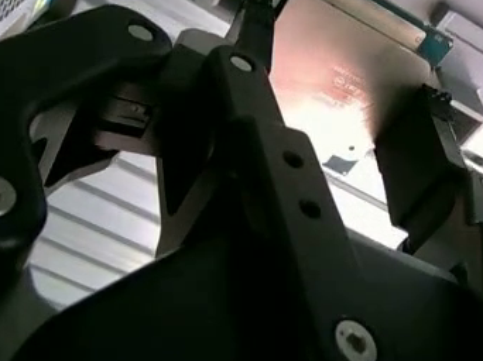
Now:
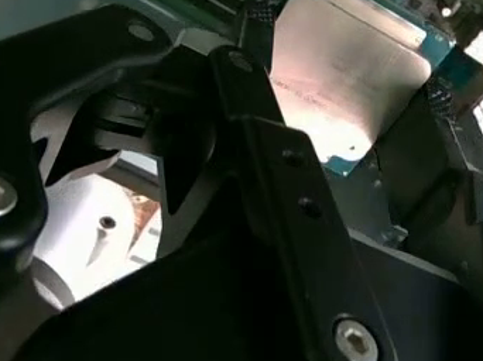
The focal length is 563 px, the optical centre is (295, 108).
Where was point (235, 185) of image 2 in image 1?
on the gripper
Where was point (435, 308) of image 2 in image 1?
on the gripper
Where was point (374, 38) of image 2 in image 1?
moved
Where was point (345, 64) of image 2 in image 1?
moved
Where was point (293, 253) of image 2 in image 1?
on the gripper
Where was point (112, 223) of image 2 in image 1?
out of view
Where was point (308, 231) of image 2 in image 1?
on the gripper
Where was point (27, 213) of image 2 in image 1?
on the gripper
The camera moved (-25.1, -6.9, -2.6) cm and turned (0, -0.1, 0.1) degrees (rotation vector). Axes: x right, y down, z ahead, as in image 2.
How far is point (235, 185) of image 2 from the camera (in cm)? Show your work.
Match in image 1: it moves with the camera, so can't triangulate
Depth by eye ~ 8.5 cm
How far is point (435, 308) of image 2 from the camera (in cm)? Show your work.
Match in image 1: it moves with the camera, so can't triangulate
Depth by eye ~ 8.1 cm
